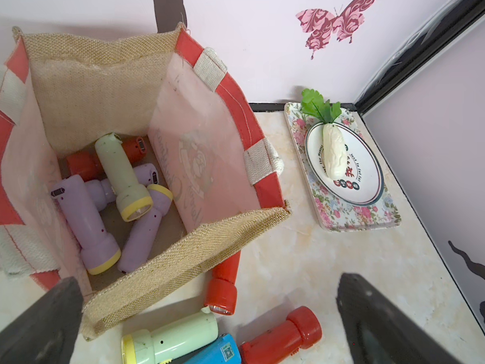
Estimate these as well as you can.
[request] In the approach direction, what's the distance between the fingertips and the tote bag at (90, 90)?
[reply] 24.4 centimeters.
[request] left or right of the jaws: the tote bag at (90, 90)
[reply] Left.
